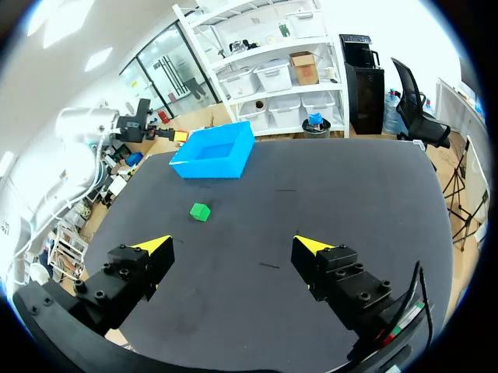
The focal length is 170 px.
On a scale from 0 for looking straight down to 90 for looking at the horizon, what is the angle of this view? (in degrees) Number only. 45
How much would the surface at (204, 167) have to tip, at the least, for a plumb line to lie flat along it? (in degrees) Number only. 1
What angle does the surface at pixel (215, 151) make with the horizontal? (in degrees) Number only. 3
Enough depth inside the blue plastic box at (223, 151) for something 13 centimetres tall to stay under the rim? no
